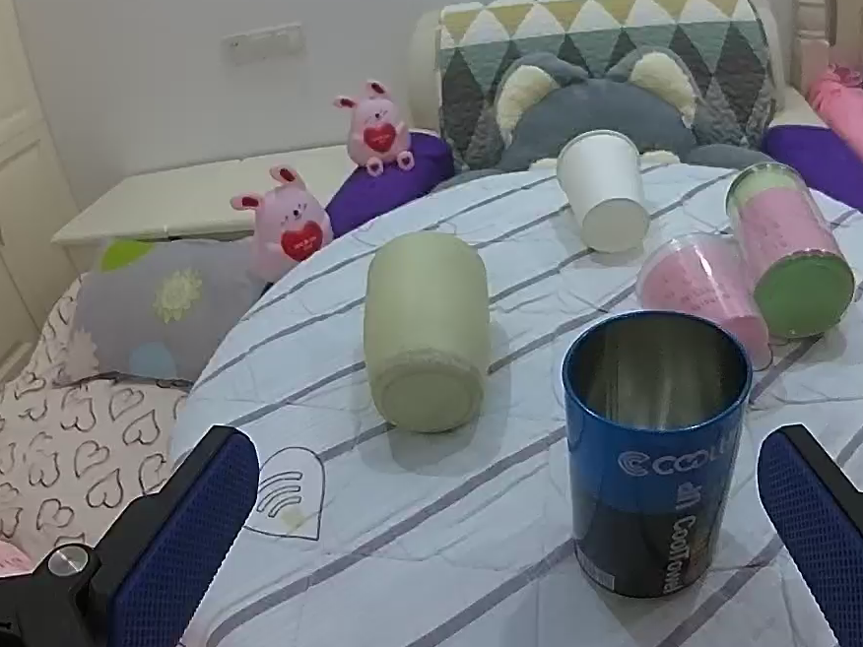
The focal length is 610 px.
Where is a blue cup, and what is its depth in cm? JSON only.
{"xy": [656, 388], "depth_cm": 23.1}
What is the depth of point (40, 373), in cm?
108.7
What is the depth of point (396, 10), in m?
1.283
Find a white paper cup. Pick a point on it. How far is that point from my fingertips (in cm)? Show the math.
Where the fingertips would meet: pixel (503, 413), depth ≈ 13.1 cm
White paper cup: pixel (596, 165), depth ≈ 46.6 cm
Ahead = object depth - fingertip depth = 46.6 - 13.1 = 33.5 cm
Right of the fingertips ≈ 7.2 cm
Down from the fingertips ≈ -10.5 cm
Distance = √(ahead² + right² + down²) = √(33.5² + 7.2² + (-10.5)²) = 35.8 cm
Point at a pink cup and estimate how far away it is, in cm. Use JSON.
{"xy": [695, 272], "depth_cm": 32.6}
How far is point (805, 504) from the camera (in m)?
0.086
